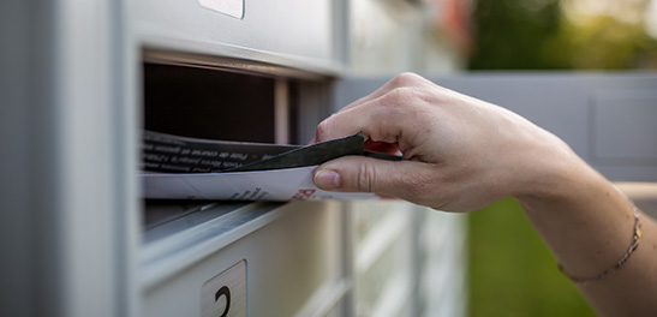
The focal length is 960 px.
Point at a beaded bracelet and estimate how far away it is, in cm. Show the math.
Pixel: (620, 261)
Edges: (575, 283), (640, 231)
Apparent size = √((640 - 575)² + (283 - 231)²) = 83 px
True size ≈ 5.3 cm
Distance from the camera = focal length × true size / apparent size = 960 × 5.3 / 83 = 61.3 cm
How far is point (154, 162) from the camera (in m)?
0.50
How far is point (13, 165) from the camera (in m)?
0.36
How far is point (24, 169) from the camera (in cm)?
35.7
